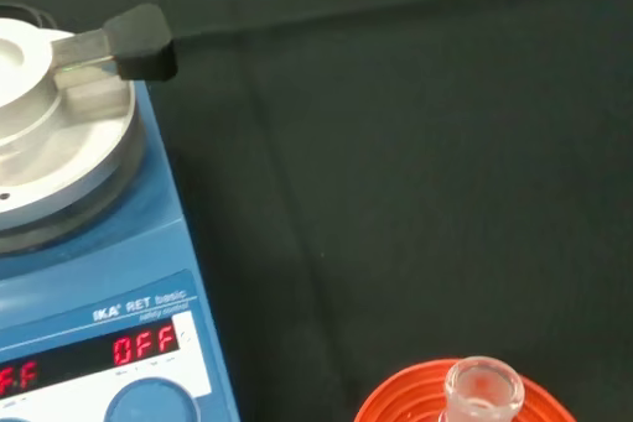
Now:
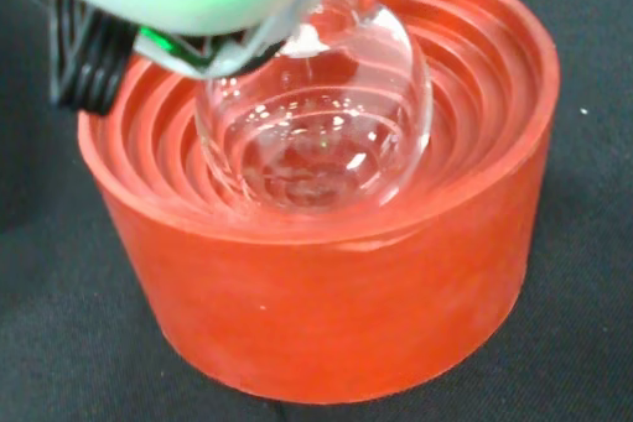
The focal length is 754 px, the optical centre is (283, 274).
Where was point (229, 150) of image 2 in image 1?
out of view
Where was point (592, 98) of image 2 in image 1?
[607, 418]
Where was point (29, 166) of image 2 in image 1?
[260, 413]
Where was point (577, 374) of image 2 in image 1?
out of view
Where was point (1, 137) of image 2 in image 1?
[239, 385]
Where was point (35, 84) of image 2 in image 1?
[253, 339]
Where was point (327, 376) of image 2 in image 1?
out of view
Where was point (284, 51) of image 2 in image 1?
out of view
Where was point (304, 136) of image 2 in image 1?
out of view
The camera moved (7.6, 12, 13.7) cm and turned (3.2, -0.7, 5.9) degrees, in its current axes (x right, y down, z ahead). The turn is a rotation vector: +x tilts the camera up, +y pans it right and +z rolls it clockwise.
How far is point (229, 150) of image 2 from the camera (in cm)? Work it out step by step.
Match in image 1: out of view, so can't triangulate
Depth by eye ≈ 15.2 cm
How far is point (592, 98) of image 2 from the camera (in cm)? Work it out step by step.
Match in image 1: (607, 418)
Lens distortion: small
With the camera's turn undone = (607, 418) rotated by (-3.2, 0.7, -5.9) degrees = (637, 428)
Disparity in y = 428 - 98 = 330 px
Pixels from centre = 428 - 274 = 154 px
Depth = (focal length × move down - pixels from centre × move ahead) / disparity = (754 × 12 - 154 × 13.7) / 330 = (9048 - 2109.8) / 330 = 6938.2 / 330 = 21.0 cm
